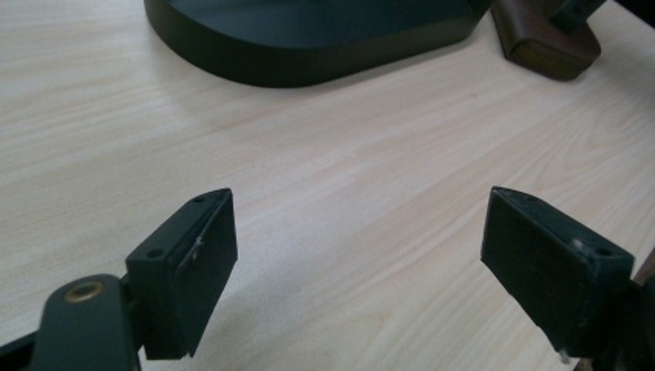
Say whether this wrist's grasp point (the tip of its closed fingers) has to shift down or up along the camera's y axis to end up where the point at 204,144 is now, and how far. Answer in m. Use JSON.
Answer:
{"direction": "up", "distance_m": 0.028}

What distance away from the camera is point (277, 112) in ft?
0.632

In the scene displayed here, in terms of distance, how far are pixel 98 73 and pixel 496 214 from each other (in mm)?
197

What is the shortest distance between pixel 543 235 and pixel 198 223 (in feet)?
0.253

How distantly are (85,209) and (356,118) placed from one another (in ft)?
0.478

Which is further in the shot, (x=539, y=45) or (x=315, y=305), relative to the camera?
(x=539, y=45)

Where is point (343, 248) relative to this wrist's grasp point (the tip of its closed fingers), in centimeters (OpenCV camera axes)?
(-0.2, 2.2, 4.6)

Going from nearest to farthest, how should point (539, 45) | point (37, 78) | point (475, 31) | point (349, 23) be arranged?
point (37, 78) < point (349, 23) < point (539, 45) < point (475, 31)

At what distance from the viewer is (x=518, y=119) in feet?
0.823

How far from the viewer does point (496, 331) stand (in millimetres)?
157

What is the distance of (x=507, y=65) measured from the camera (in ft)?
0.945

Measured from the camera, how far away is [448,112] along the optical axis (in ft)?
0.765

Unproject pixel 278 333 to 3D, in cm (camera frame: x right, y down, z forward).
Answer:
(-2.0, 5.9, 13.3)

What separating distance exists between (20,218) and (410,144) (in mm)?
191

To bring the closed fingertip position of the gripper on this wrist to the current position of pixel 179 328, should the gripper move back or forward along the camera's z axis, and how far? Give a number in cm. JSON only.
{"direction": "back", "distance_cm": 4.8}

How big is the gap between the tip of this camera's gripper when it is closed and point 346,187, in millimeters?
65

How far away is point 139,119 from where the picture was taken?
0.547 feet

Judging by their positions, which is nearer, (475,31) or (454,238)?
(454,238)

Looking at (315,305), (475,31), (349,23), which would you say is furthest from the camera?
(475,31)

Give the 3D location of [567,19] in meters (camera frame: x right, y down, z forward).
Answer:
(0.207, -0.144, 0.287)

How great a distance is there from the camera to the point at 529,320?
0.164 meters

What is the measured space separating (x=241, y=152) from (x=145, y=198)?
0.050 m

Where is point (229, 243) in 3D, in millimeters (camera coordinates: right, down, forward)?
(-27, 16, 92)

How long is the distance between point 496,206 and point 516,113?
20.1cm

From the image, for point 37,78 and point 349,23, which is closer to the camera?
point 37,78

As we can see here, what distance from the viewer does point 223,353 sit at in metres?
0.125

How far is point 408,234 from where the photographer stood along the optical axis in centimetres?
17.3
